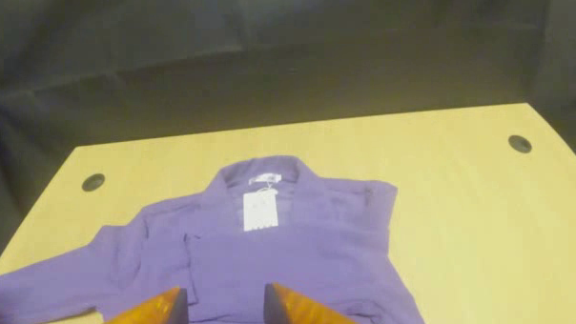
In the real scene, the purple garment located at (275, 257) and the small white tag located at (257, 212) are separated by 98 millimetres, point to point.
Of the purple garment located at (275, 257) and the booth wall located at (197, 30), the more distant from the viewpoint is the booth wall.
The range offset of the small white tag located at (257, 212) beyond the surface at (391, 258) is 78 millimetres.
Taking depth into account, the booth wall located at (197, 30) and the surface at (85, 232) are 459 millimetres apart.
